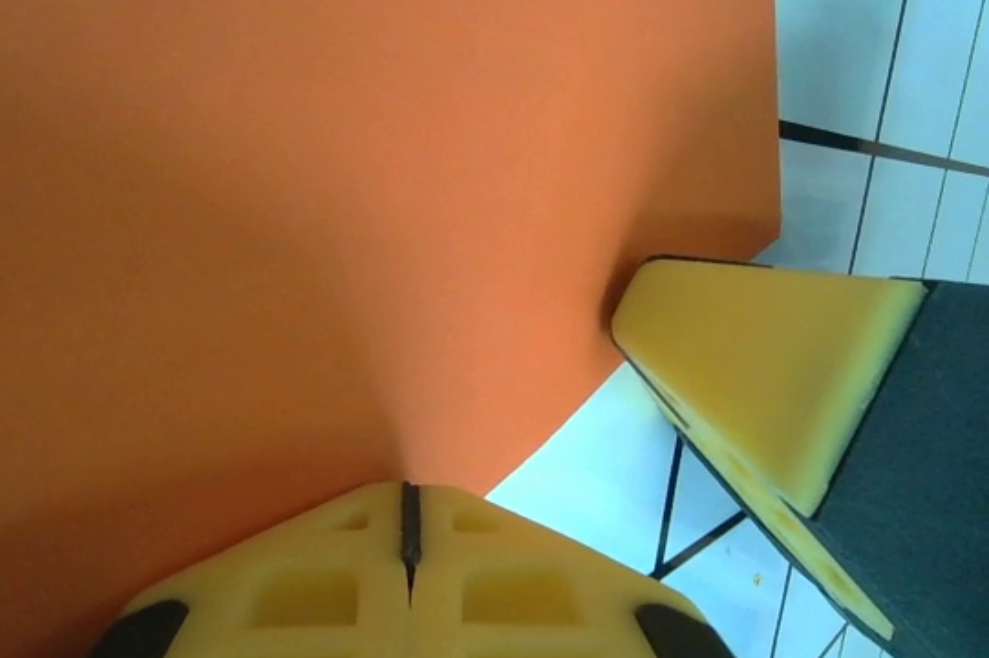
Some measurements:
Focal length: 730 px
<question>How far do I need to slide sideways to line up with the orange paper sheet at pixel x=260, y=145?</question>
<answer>1.5 centimeters to the left.</answer>
